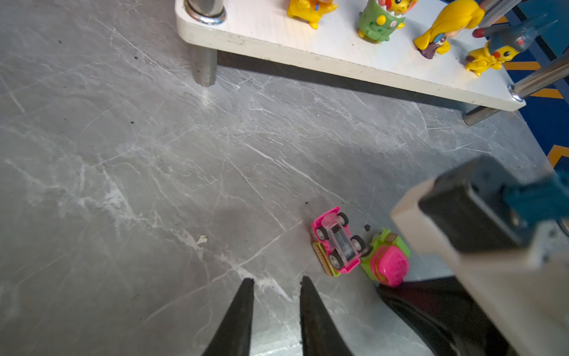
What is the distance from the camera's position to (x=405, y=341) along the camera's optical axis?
0.608 ft

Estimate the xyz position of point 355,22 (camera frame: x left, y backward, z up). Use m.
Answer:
(-0.088, -0.225, 0.160)

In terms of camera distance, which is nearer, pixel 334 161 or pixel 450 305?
pixel 450 305

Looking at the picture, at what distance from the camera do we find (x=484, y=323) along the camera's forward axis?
109mm

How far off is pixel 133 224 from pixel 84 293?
0.045 metres

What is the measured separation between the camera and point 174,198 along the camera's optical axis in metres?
0.162

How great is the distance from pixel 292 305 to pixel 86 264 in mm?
149

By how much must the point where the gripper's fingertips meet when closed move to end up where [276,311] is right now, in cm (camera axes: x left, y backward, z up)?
(0.0, -6.4, -5.2)

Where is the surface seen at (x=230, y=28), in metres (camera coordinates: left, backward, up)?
(0.037, -0.155, 0.106)

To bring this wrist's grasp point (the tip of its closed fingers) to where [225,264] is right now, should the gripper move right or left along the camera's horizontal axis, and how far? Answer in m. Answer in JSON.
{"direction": "left", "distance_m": 0.040}

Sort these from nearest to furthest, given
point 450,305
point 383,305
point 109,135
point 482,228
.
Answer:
point 482,228
point 450,305
point 109,135
point 383,305

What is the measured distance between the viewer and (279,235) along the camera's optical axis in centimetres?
18.0

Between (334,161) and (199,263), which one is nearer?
(199,263)

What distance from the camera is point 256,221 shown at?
17.7 centimetres

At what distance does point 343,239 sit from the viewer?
16.5 cm

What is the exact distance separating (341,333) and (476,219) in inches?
5.58

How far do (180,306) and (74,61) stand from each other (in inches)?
8.28

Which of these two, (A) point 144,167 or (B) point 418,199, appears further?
(A) point 144,167

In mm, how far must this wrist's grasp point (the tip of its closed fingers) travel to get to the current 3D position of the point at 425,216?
79

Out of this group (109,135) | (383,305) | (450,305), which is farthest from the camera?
(383,305)

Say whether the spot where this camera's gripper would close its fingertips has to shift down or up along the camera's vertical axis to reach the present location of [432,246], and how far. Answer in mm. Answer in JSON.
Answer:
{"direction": "up", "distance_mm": 17}

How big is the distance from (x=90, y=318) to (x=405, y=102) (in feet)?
1.402

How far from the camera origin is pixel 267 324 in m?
0.154

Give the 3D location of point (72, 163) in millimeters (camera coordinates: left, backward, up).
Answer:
(152, -147, 7)

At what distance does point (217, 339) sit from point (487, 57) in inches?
15.75

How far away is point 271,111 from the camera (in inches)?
8.87

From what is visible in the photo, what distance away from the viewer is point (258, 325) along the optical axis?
15.1cm
